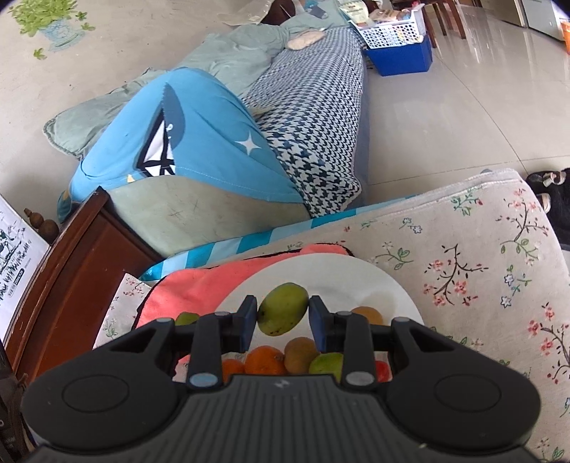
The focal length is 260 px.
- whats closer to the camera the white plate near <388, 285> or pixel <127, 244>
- The white plate near <388, 285>
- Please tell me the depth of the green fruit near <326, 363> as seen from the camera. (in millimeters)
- 147 millimeters
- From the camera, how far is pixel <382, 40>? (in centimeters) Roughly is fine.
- 109 centimeters
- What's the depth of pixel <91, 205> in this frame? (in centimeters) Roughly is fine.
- 37 centimeters
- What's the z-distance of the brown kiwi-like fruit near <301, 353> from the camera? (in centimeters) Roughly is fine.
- 17 centimeters
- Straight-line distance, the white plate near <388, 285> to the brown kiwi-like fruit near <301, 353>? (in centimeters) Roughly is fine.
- 8 centimeters
